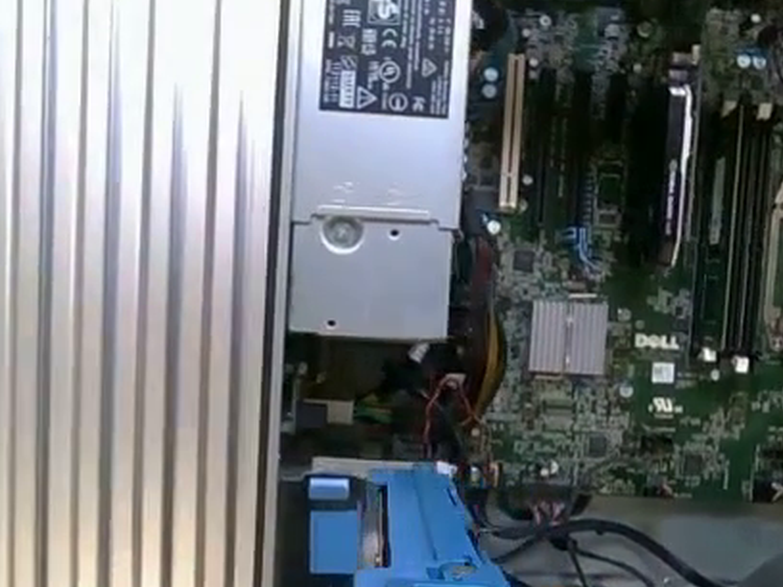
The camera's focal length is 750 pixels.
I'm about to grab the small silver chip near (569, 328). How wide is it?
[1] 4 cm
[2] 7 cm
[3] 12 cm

1

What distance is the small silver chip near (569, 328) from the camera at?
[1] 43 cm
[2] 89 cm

1

